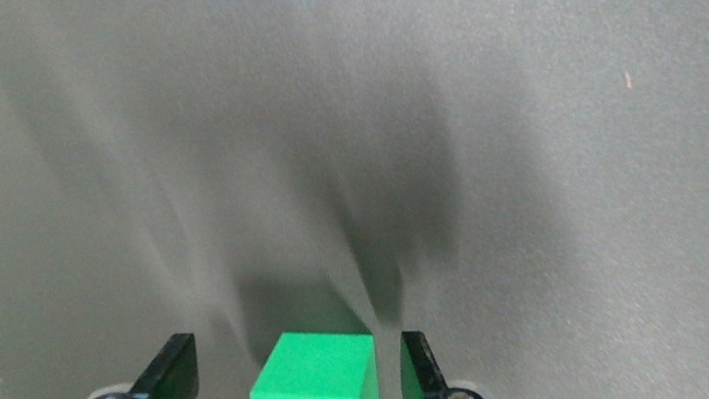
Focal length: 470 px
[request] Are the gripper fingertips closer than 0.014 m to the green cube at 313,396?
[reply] no
